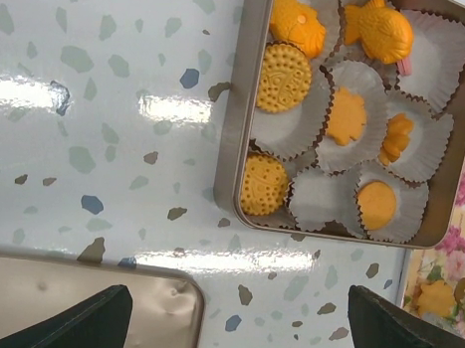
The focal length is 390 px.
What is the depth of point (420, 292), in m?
0.385
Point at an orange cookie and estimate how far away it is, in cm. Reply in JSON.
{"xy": [265, 188], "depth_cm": 29.9}
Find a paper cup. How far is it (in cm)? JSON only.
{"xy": [417, 165], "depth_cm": 33.4}
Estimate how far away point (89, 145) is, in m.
0.265
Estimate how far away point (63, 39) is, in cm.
24.9
